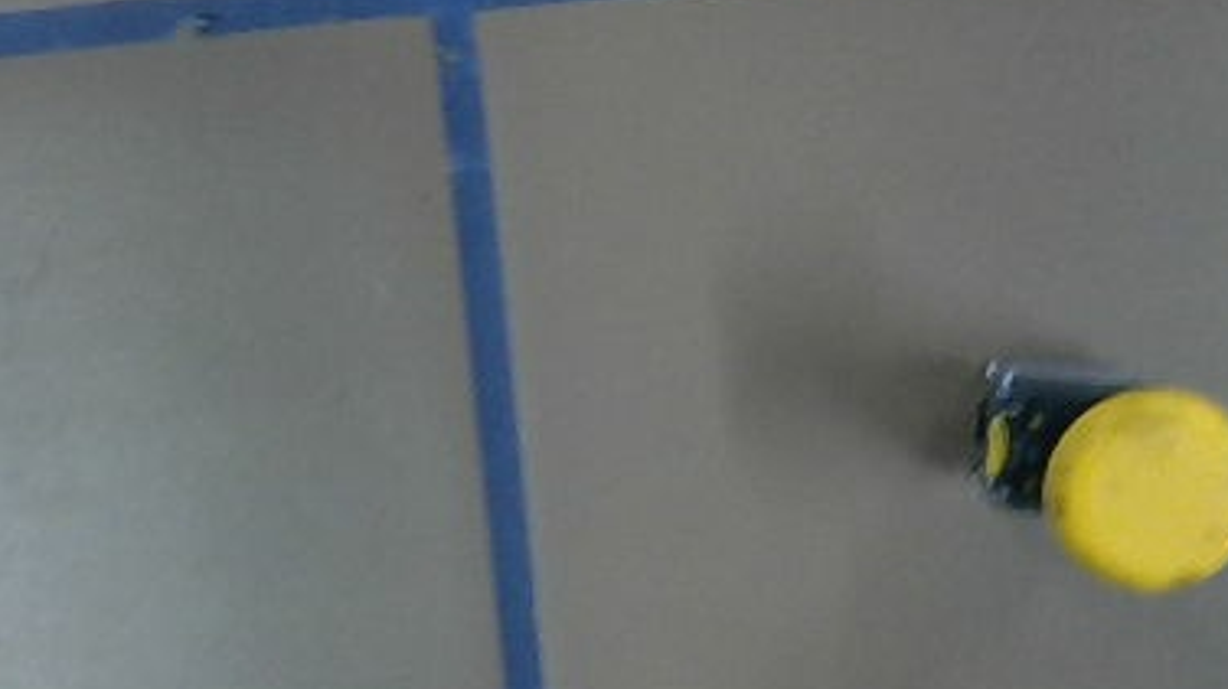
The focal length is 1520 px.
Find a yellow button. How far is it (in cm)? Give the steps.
Position in the image: (1154, 471)
Edges: (1122, 581), (1185, 392)
Size in pixels = sqrt((1185 - 1122)^2 + (581 - 392)^2) = 199 px
Actual size ≈ 3.7 cm
Distance from the camera = focal length * actual size / size in pixels = 1520 * 3.7 / 199 = 28.3 cm
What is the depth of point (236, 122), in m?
0.350
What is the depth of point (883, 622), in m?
0.364
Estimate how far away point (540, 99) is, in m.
0.345
